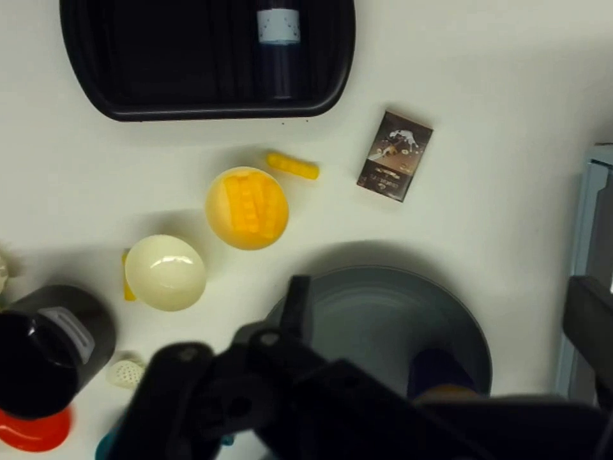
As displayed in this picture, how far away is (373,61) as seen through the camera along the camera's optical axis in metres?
0.43

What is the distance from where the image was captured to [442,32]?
41.7cm

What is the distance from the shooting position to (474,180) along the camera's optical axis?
1.474 feet

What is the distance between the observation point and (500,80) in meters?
0.42

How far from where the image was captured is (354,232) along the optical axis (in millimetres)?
479

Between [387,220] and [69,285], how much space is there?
13.97 inches

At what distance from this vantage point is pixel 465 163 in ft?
1.46

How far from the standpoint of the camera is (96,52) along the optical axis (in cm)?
44.3

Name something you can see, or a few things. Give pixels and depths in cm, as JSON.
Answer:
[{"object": "matching empty cream bowl", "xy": [166, 282], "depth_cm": 50.4}, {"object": "small brown box", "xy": [396, 156], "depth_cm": 43.3}, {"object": "black tray", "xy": [191, 109], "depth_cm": 43.9}, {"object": "black pot", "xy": [66, 319], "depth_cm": 45.6}, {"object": "small cream bowl", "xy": [217, 214], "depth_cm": 45.4}]

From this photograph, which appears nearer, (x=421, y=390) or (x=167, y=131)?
(x=421, y=390)

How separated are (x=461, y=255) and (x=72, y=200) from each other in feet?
1.33

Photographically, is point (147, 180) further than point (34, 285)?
No

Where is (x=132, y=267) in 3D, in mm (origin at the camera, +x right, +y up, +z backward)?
(-173, -38, -486)

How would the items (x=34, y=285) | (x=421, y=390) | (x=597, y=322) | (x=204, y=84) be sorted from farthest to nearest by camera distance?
(x=34, y=285) → (x=204, y=84) → (x=421, y=390) → (x=597, y=322)

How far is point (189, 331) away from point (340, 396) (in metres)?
0.47

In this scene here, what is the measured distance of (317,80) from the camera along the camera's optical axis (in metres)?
0.43

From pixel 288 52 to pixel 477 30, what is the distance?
17.1 centimetres

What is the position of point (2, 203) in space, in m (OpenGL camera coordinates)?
(-0.315, 0.028, -0.519)
